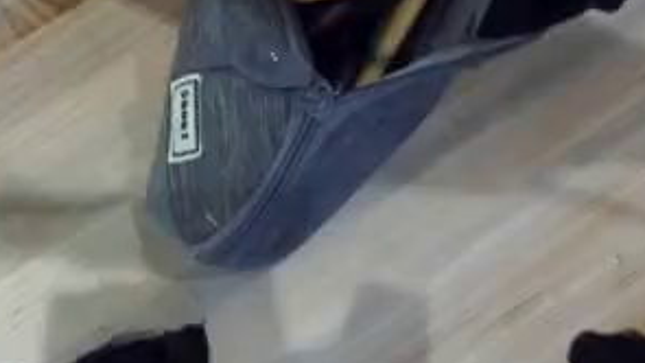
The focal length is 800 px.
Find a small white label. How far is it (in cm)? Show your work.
Pixel: (184, 90)
Opposite edges: (184, 77), (184, 160)
Size in pixels = 160 - 77 = 83 px
Actual size ≈ 3.7 cm
Depth = focal length × actual size / size in pixels = 800 × 3.7 / 83 = 35.7 cm
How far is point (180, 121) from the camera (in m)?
0.352
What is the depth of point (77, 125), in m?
0.384
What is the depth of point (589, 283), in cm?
42.9
